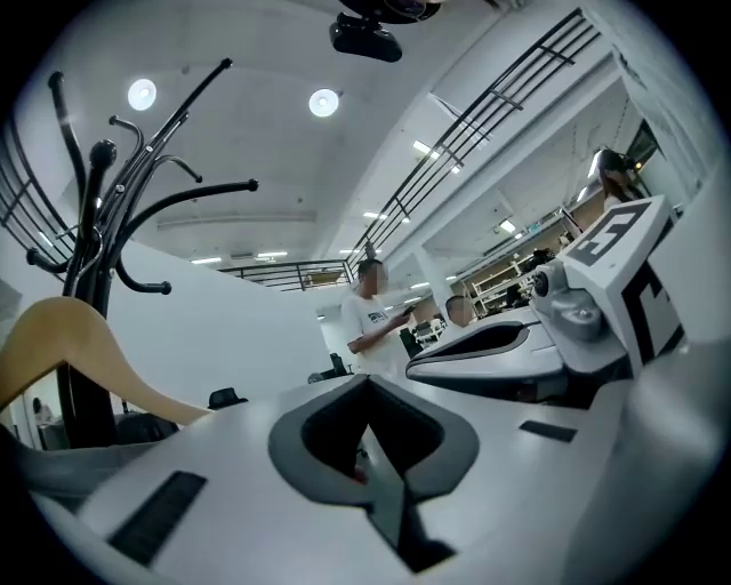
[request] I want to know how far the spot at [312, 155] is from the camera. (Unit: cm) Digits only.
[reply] 341.1
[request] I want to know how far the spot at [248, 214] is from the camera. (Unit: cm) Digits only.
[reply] 419.1
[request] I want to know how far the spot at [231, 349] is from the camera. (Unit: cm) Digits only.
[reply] 162.6
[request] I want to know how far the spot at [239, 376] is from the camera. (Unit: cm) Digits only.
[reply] 153.8
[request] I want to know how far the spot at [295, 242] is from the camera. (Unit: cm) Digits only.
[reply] 590.8
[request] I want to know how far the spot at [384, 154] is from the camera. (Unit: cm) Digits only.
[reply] 347.2
